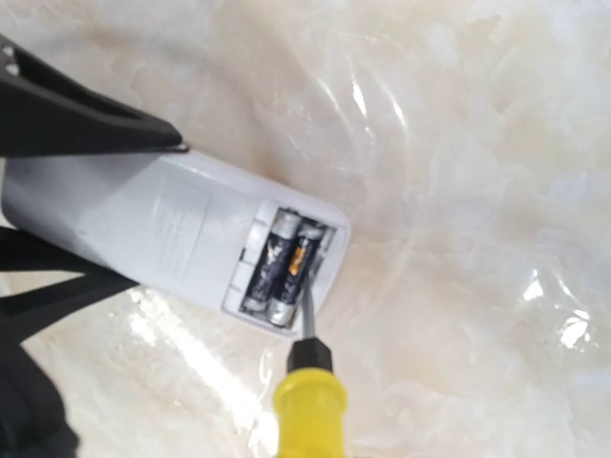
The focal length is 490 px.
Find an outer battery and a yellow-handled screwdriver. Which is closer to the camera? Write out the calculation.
Outer battery: at (274, 260), depth ≈ 17.5 cm
Yellow-handled screwdriver: at (310, 398), depth ≈ 11.0 cm
Depths: 11.0 < 17.5
Closer to the camera: yellow-handled screwdriver
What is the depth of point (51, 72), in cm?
14.8
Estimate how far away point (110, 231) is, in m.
0.172
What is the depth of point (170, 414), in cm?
20.5
